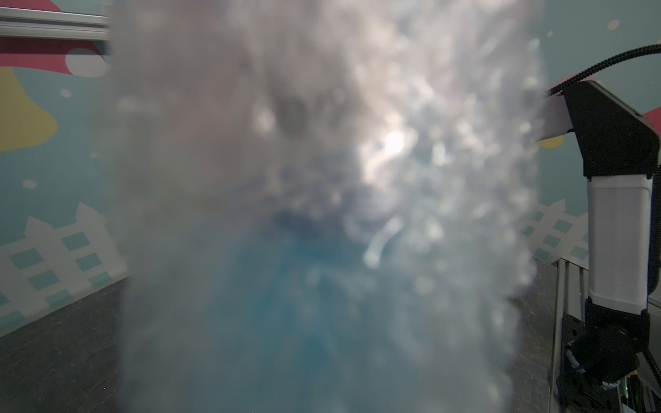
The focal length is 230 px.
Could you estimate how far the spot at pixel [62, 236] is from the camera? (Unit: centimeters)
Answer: 41.8 centimeters.
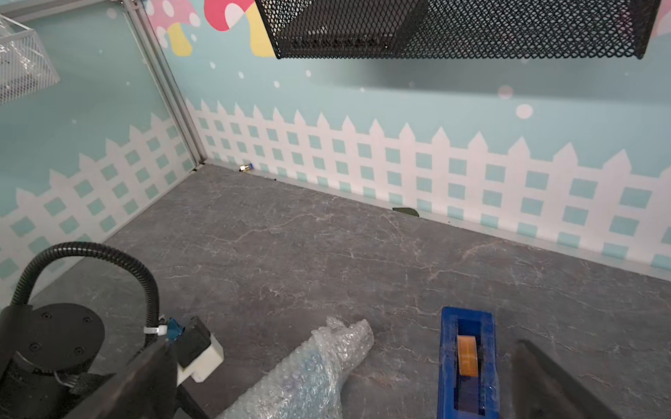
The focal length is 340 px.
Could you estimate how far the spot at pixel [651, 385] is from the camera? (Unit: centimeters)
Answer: 38.8 centimeters.
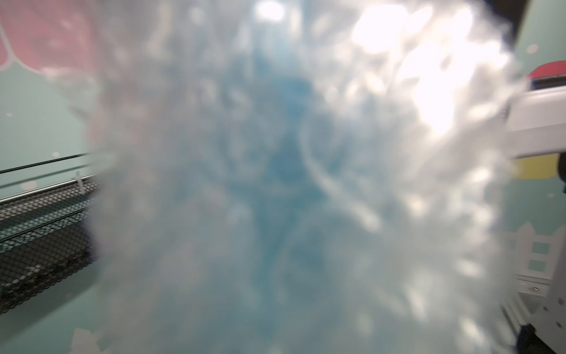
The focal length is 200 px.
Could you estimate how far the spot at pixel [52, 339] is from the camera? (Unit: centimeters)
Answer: 37.9 centimeters.
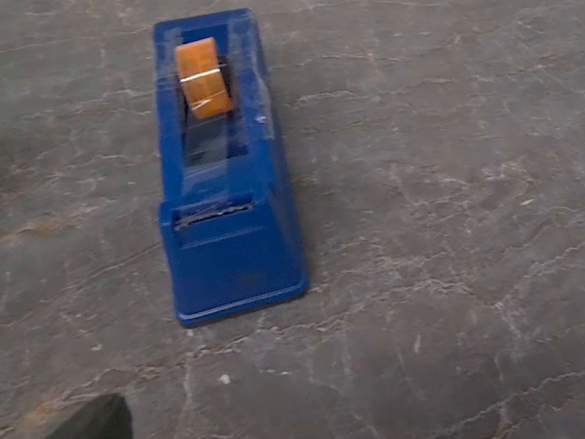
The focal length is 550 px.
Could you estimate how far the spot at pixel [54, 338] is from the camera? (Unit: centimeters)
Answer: 29.0 centimeters.
